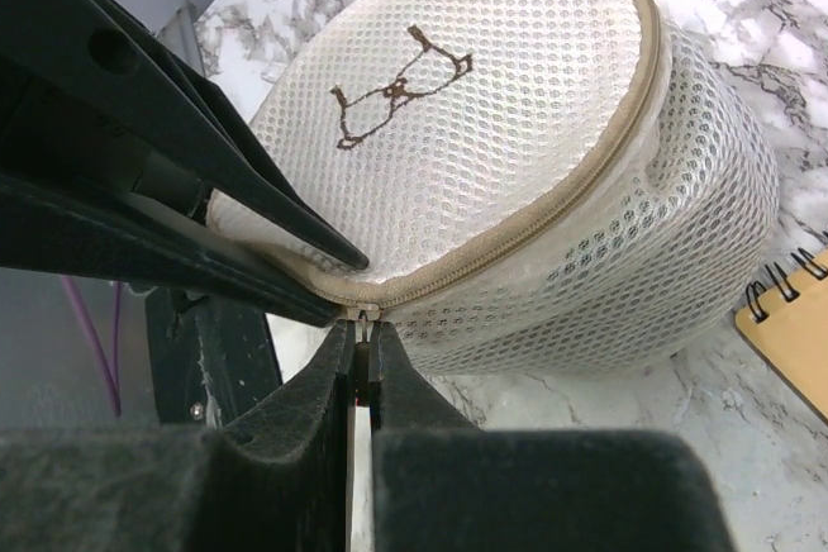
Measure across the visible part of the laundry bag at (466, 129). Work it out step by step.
True size: about 17.6 cm
Edges: (322, 31), (728, 307)
Size in pixels = sqrt((728 - 322)^2 + (307 - 31)^2) = 491 px
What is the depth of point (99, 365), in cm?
48.6
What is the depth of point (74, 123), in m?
0.12
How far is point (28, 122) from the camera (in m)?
0.12
